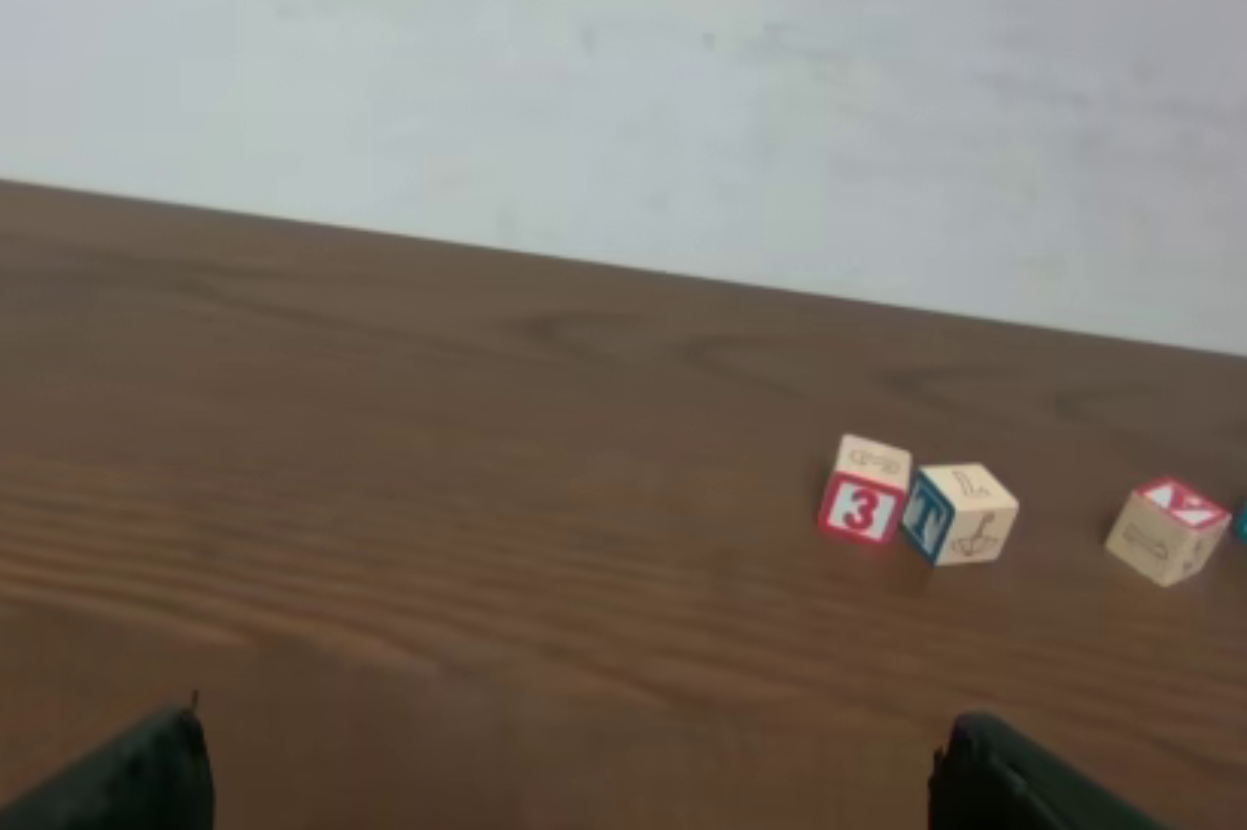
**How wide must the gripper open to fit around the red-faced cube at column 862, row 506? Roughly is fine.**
29 millimetres

